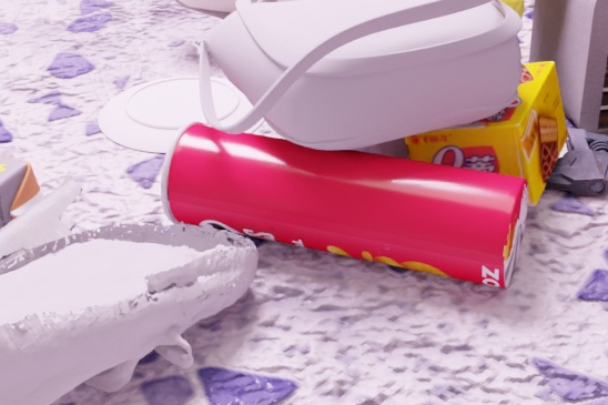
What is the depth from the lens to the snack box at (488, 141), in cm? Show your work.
Edge pixels: (404, 140), (566, 140)
Physical size across the line of sight ≈ 11.2 cm
Size in the image = 566 - 404 = 162 px
Focal length ≈ 1020 px
Distance from the camera = focal length × physical size / size in the image = 1020 × 11.2 / 162 = 70.5 cm
